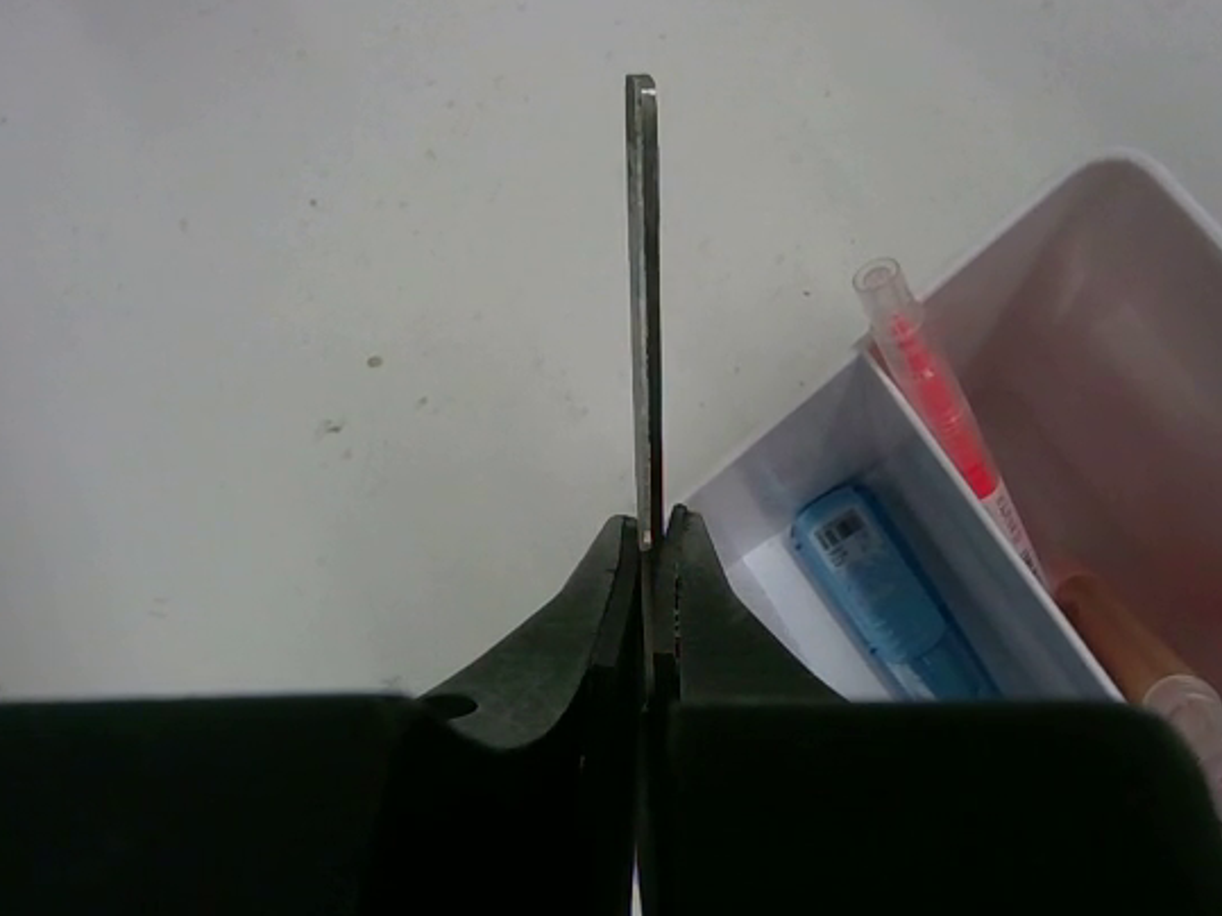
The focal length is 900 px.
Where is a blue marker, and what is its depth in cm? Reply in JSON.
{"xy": [892, 595], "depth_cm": 24.0}
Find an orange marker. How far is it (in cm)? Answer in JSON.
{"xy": [1141, 663], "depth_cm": 14.5}
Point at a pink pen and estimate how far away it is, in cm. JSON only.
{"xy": [937, 402], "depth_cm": 15.4}
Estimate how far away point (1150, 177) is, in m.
0.134
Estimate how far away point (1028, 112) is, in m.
0.277
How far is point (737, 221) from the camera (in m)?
0.290
